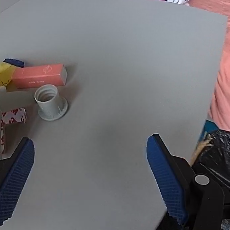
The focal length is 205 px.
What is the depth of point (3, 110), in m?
0.164
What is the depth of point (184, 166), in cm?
8.4
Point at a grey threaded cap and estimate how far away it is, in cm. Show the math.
Location: (51, 105)
Endpoints: (38, 88), (60, 117)
Apparent size = sqrt((60 - 38)^2 + (117 - 88)^2) = 36 px
Real size ≈ 3.7 cm
Distance from the camera = focal length * real size / apparent size = 205 * 3.7 / 36 = 21.1 cm
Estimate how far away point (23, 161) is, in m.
0.098
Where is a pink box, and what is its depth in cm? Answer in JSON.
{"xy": [42, 75], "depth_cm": 23.0}
